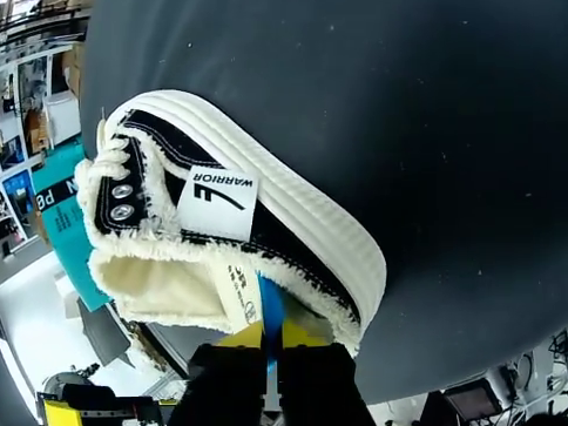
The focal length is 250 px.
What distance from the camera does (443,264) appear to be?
105 millimetres

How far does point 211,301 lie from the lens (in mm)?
134

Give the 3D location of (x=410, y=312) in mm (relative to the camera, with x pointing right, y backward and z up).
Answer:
(76, -125, -58)

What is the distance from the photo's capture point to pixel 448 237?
9.9cm

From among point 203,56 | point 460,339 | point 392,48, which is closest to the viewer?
point 392,48

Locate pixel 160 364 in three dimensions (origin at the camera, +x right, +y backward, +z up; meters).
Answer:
(-0.670, -1.043, -0.827)

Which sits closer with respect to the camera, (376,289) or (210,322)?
(376,289)

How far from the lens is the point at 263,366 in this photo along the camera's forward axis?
6.8 cm

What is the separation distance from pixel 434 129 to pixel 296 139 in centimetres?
7.2

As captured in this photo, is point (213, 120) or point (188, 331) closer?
point (213, 120)

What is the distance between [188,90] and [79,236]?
35.3 centimetres

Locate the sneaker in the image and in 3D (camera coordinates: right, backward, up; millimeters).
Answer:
(264,209), at (-8, -108, 2)

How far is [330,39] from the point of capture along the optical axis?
3.79 inches

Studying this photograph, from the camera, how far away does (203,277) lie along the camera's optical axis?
0.13m

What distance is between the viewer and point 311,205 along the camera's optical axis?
0.379ft

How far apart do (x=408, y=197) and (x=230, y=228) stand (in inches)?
3.24

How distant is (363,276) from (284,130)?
86 mm

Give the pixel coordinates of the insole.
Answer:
(271, 309)

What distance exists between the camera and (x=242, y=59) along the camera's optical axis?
0.13 m
